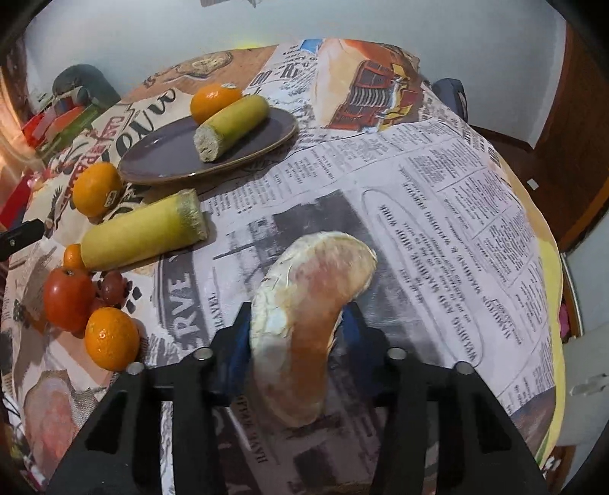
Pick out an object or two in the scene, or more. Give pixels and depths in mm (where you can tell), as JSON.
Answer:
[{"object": "peeled pale orange segment", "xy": [304, 304], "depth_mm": 100}, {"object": "tomato", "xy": [68, 297]}, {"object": "purple plate", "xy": [164, 152], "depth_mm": 215}]

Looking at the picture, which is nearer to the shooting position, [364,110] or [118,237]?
[118,237]

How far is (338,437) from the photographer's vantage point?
0.084 meters

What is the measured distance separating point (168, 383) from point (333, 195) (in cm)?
14.7

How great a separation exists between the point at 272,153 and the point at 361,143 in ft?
0.264

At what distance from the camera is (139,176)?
0.546 feet

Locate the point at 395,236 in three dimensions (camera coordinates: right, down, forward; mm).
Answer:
(61, -10, 139)

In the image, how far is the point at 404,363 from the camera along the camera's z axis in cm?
7.0

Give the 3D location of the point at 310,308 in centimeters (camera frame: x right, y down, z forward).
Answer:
(0.6, 2.4, 10.0)

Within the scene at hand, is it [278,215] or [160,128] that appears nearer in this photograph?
[278,215]

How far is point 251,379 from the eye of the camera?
0.333ft

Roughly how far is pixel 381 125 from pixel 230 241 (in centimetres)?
19.0

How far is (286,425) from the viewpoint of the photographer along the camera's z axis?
8.9 cm

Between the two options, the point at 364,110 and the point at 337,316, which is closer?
the point at 337,316

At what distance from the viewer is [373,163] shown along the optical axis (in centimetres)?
17.4

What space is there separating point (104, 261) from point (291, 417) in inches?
6.30

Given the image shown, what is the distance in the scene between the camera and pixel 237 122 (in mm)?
186

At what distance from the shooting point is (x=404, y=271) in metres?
0.127
